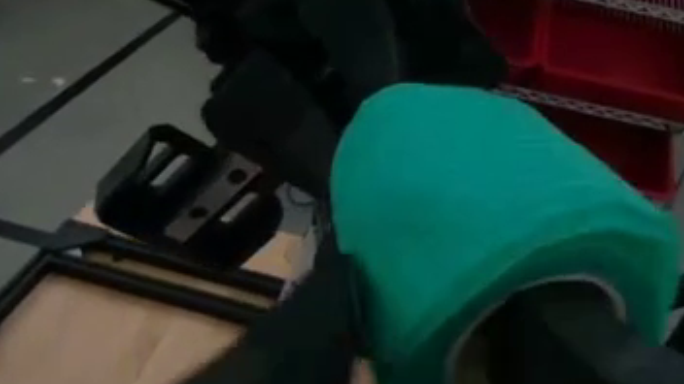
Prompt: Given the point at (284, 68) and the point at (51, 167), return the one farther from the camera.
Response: the point at (51, 167)

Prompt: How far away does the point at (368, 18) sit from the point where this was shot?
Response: around 155 millimeters

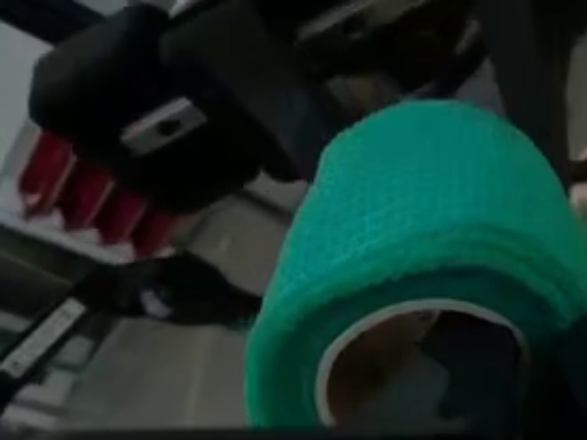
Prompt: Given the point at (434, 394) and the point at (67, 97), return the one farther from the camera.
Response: the point at (67, 97)

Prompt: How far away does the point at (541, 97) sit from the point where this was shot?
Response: around 116 millimeters

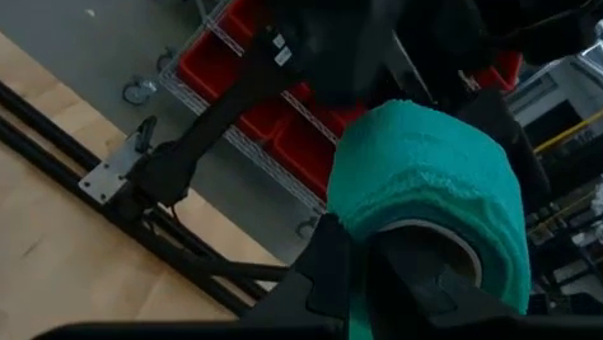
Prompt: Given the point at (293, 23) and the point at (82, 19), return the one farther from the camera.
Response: the point at (82, 19)

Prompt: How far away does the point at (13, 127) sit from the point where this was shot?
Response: around 633 millimeters

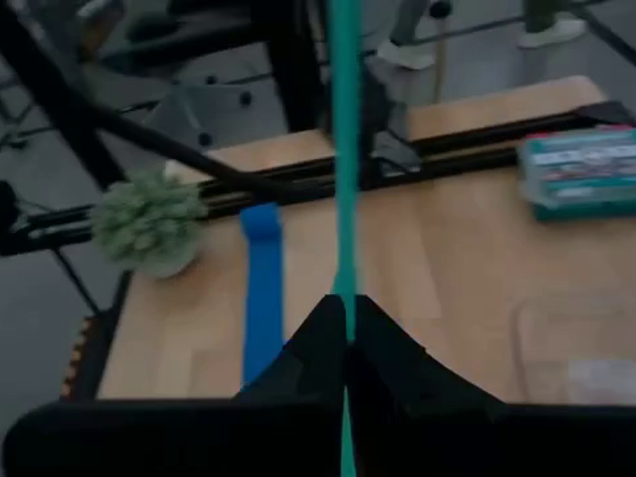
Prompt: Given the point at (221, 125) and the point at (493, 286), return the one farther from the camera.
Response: the point at (221, 125)

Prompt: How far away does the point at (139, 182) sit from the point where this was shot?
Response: around 551 millimeters

